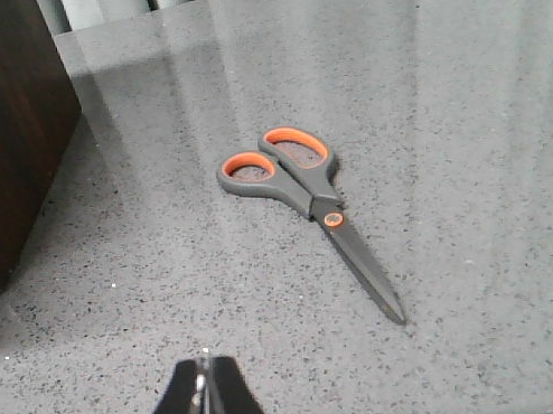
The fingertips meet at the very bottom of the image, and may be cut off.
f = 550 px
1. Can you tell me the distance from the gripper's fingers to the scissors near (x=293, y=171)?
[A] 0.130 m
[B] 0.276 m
B
